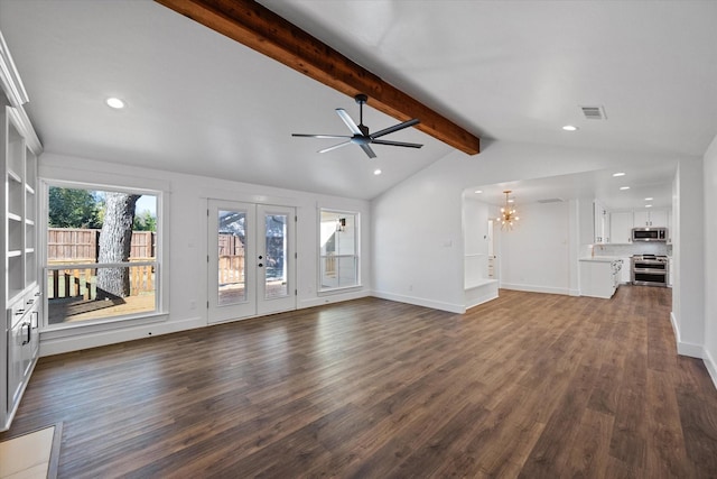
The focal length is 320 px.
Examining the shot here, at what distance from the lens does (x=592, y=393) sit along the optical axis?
2787mm

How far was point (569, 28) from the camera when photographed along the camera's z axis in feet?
6.23

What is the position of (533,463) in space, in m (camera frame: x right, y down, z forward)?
(1.06, 1.35, 1.92)

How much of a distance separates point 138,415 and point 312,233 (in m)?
4.41

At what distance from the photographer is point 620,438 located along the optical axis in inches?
84.8

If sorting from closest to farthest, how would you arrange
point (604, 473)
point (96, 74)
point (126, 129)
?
point (604, 473)
point (96, 74)
point (126, 129)

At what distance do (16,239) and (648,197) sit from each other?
1077 cm

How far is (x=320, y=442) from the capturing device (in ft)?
6.98

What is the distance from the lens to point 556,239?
7.93 metres

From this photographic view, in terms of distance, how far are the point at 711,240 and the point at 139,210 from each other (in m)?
6.89

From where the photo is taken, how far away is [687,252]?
374 centimetres

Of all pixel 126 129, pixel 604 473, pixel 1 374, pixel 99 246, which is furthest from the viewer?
pixel 99 246

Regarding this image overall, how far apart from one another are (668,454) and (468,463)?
1.28 meters

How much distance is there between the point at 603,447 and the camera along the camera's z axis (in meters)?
2.06

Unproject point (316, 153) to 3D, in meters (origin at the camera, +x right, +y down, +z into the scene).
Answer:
(-0.63, -1.30, 4.78)

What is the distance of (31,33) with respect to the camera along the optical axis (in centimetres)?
227

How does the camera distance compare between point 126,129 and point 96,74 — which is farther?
point 126,129

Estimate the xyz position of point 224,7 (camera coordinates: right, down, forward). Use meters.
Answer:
(-0.89, -1.55, 2.12)

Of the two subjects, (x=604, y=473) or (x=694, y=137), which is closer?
(x=604, y=473)

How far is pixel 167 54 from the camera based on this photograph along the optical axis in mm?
2637

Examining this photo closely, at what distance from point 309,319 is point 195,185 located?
9.34 feet

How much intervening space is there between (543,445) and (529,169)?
4.08 m

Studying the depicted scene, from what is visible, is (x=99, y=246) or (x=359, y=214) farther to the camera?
(x=359, y=214)
